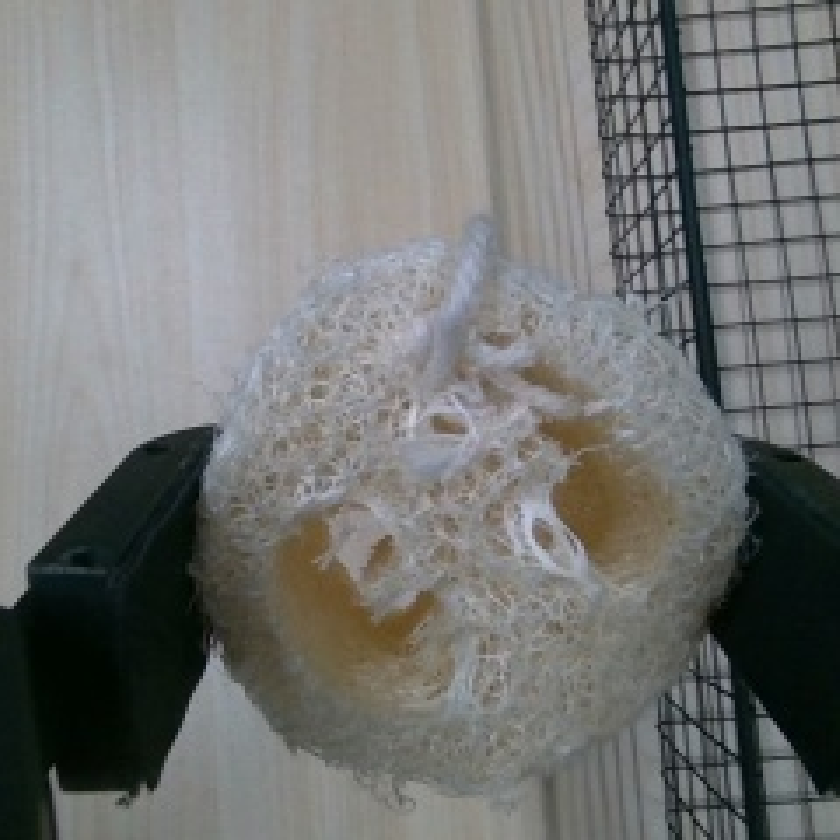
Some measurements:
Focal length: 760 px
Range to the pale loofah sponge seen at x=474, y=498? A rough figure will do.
7 centimeters
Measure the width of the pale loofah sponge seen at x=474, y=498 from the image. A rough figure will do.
5 centimeters
